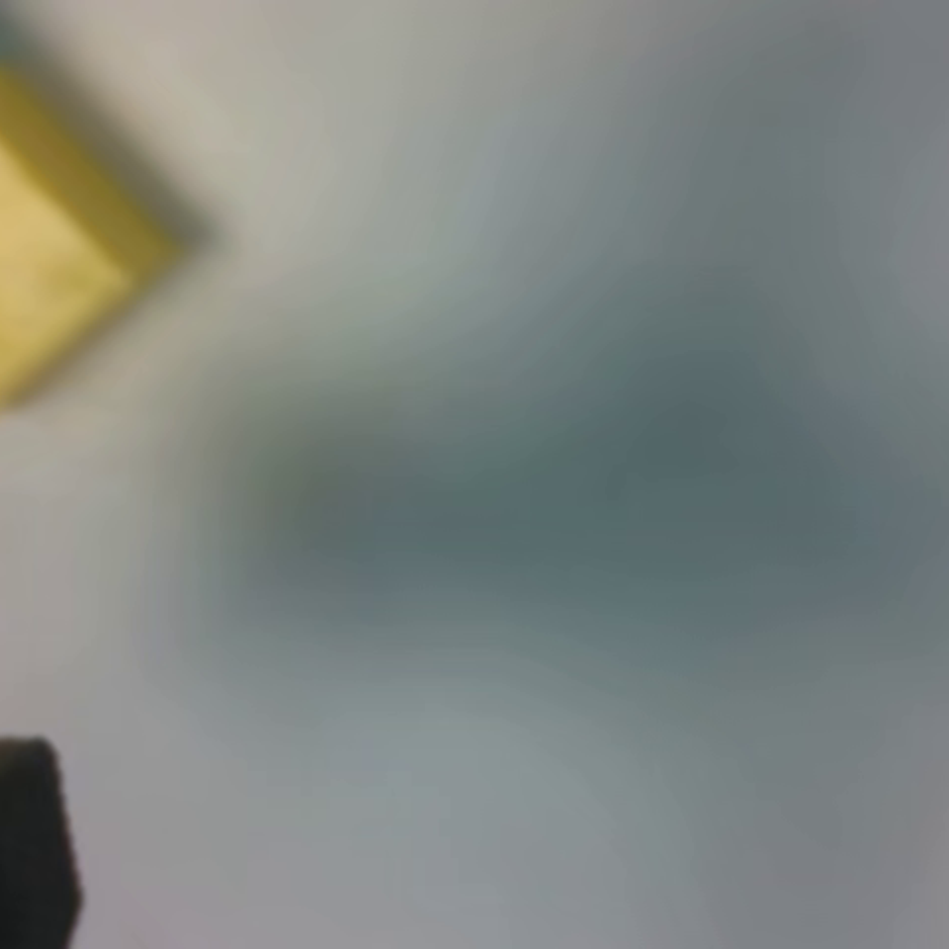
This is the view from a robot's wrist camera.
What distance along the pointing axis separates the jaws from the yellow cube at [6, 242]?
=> about 0.076 metres
